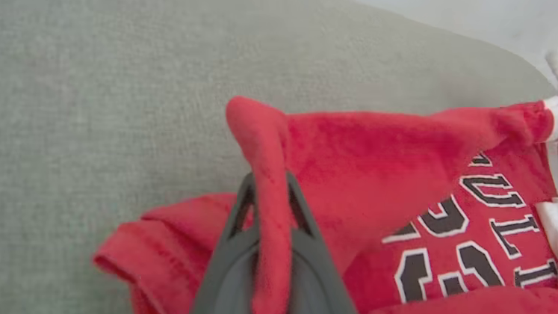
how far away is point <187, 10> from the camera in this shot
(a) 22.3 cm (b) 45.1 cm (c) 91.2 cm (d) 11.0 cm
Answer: (a) 22.3 cm
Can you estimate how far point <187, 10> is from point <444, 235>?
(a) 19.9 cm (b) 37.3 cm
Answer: (a) 19.9 cm
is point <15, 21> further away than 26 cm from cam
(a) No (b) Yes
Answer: (a) No
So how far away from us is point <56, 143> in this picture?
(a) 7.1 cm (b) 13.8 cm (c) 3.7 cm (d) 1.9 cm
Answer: (b) 13.8 cm
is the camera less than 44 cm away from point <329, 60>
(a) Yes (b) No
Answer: (a) Yes
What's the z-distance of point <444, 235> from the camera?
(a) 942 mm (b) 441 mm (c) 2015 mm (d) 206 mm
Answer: (d) 206 mm
